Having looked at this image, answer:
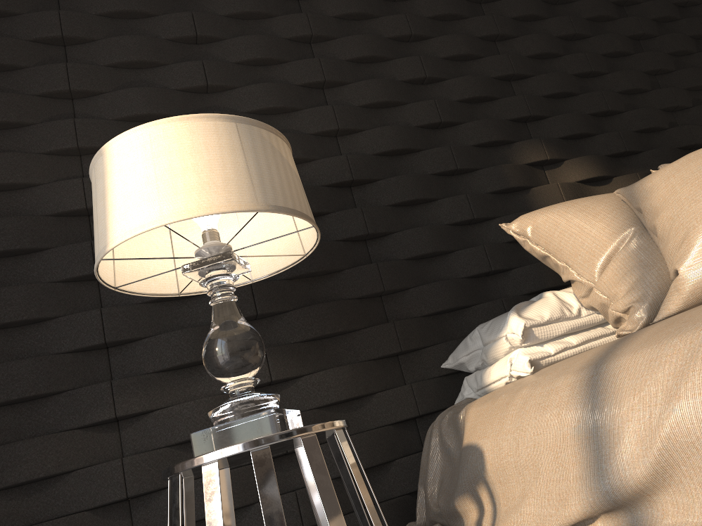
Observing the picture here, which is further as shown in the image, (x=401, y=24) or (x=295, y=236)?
(x=401, y=24)

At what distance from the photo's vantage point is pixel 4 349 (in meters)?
1.70

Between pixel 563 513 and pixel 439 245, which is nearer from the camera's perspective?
pixel 563 513

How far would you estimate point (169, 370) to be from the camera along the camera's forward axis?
5.79ft

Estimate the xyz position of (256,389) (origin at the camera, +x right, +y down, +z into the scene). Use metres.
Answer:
(-0.27, 0.36, 1.80)

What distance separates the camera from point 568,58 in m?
2.57

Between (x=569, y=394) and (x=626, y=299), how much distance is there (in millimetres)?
377

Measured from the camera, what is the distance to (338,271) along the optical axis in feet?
6.49

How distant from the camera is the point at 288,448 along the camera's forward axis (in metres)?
1.37

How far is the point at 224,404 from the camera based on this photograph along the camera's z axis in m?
1.23

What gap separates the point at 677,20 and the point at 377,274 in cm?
215

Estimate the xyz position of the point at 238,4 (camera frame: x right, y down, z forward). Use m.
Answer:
(-0.39, -0.91, 2.23)

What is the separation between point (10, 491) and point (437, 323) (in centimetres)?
122

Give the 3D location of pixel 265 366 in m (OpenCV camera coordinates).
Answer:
(-0.24, 0.29, 1.80)

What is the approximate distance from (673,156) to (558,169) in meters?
0.58

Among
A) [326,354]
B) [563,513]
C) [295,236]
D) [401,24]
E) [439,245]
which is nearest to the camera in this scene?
[563,513]

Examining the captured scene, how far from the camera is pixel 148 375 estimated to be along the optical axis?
5.69 feet

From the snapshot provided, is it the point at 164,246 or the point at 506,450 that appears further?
the point at 164,246

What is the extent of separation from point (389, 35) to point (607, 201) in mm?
1197

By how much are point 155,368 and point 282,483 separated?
463 mm

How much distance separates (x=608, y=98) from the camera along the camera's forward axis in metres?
2.53

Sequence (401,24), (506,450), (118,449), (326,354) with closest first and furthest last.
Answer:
(506,450) → (118,449) → (326,354) → (401,24)

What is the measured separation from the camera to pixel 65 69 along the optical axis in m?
1.99
